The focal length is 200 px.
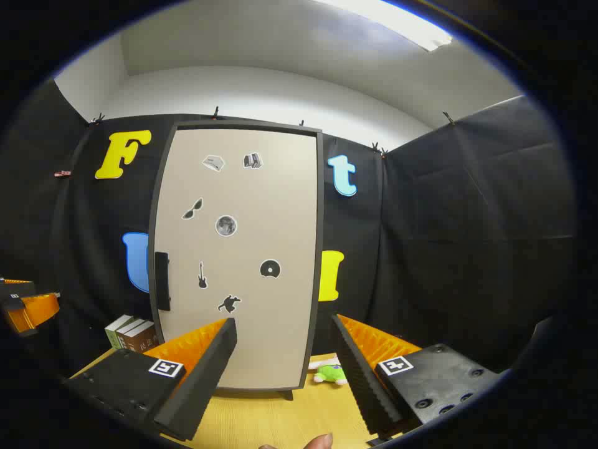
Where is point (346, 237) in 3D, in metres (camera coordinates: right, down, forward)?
(0.268, 0.084, 1.094)

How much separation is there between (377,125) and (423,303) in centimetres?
179.9

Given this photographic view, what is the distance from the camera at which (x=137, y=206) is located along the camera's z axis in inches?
27.03

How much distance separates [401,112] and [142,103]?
2.50m

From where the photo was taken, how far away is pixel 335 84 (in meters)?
1.56

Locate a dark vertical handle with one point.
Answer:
(162,280)

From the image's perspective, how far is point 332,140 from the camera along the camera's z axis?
1089mm

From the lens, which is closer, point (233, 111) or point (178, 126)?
point (178, 126)

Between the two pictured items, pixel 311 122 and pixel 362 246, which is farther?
pixel 311 122

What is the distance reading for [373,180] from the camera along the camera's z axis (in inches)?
41.53

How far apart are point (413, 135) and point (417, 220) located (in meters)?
1.81

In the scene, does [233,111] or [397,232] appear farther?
[233,111]

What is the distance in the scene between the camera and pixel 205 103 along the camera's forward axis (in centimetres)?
93.1

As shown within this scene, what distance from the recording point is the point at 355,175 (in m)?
1.12

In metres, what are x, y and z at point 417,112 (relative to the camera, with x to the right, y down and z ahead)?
(1.437, -1.482, 1.696)

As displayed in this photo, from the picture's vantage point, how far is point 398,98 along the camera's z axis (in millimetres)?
1572

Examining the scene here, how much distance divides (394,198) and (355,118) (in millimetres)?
1173

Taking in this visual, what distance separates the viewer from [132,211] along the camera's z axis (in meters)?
0.67
